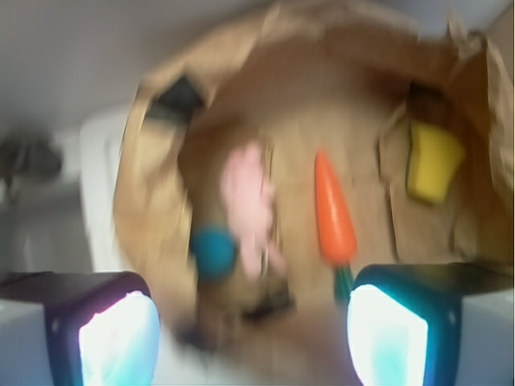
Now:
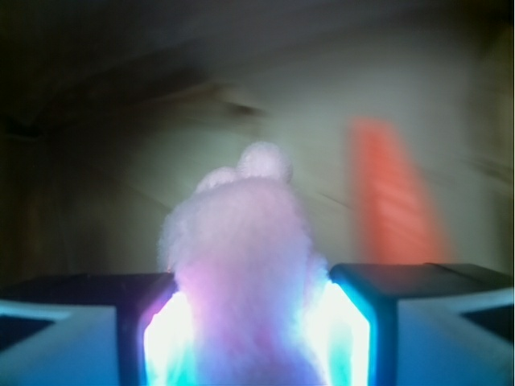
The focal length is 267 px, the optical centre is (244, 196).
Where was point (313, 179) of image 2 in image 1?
[294, 168]
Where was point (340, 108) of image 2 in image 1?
[311, 135]
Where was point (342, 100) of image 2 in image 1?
[313, 131]
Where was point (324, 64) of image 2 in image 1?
[306, 113]
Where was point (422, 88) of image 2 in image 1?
[354, 128]
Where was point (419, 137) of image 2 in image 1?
[348, 153]
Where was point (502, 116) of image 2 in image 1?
[394, 146]
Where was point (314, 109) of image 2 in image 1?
[299, 134]
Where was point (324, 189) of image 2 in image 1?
[299, 173]
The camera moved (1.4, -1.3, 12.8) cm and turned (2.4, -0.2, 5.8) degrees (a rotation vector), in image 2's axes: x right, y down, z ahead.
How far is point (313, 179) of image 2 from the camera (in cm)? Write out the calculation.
In image 1: (294, 168)
Lens distortion: small
Corrected for the turn = (294, 168) rotated by (-2.4, 0.2, -5.8) degrees = (292, 174)
Parallax in x = 292 − 313 = -21 px
Pixels from centre = 292 − 244 = 48 px
Depth = (focal length × move right − pixels from centre × move ahead) ÷ parallax = (267 × 1.4 − 48 × 12.8) ÷ (-21) = (373.8 − 614.4) ÷ (-21) = -240.6 ÷ (-21) = 11.5 cm
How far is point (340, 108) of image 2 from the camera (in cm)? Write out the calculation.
In image 1: (311, 135)
Lens distortion: small
Corrected for the turn = (311, 135) rotated by (-2.4, 0.2, -5.8) degrees = (305, 140)
Parallax in x = 305 − 340 = -35 px
Pixels from centre = 305 − 244 = 61 px
Depth = (focal length × move right − pixels from centre × move ahead) ÷ parallax = (267 × 1.4 − 61 × 12.8) ÷ (-35) = (373.8 − 780.8) ÷ (-35) = -407 ÷ (-35) = 11.6 cm
